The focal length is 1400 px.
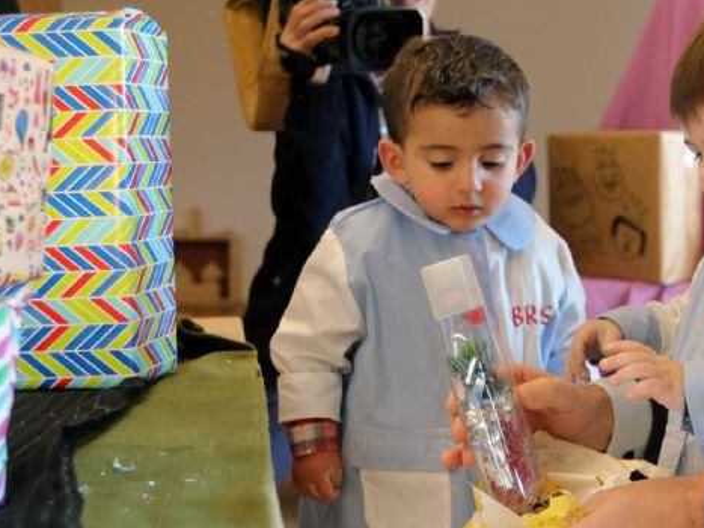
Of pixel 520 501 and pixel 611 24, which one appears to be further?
pixel 611 24

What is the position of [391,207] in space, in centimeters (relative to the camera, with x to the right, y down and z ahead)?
(4, -6, 152)

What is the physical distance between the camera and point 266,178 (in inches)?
172

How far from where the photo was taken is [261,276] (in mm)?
2067

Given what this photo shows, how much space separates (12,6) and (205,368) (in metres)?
0.91

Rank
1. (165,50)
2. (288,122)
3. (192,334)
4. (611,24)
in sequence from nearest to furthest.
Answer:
1. (165,50)
2. (192,334)
3. (288,122)
4. (611,24)

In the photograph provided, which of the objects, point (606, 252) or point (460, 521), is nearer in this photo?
point (460, 521)

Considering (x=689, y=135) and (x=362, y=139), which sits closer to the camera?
(x=689, y=135)

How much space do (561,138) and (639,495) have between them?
1.52 meters

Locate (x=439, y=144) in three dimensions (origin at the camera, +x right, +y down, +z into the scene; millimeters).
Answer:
(92, -126, 1467)

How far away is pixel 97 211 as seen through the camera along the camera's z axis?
1.16 metres

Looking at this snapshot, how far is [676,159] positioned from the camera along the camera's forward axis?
7.29ft

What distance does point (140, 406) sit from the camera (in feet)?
3.52

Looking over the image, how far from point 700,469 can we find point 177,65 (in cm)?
337

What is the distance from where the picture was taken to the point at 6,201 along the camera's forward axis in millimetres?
759

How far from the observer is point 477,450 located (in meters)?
1.05

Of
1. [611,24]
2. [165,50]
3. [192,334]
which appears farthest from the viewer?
[611,24]

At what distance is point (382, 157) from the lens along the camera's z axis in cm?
155

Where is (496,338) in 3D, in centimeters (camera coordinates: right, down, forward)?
(12, 6, 115)

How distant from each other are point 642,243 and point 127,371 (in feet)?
4.20

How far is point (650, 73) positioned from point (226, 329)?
113 cm

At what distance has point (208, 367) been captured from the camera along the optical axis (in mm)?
1292

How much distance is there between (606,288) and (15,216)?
5.44ft
